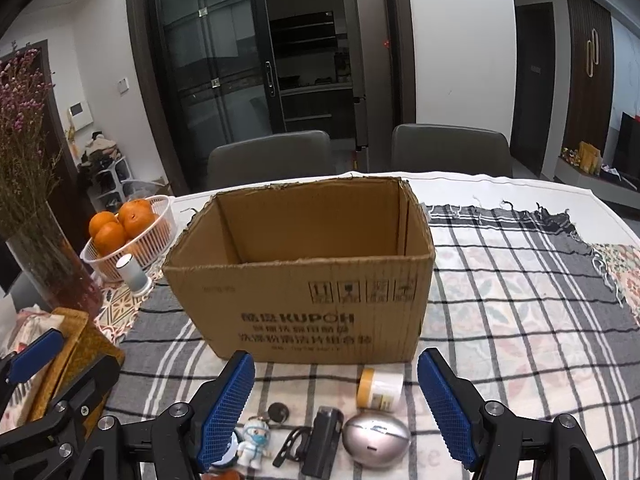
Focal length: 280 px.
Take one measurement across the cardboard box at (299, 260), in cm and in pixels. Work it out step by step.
True size ≈ 20.1 cm
Edges: (299, 183), (299, 362)
Size in pixels = 362 − 183 = 179 px
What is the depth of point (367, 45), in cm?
112.0
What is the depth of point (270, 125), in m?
1.403
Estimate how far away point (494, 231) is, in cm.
44.4
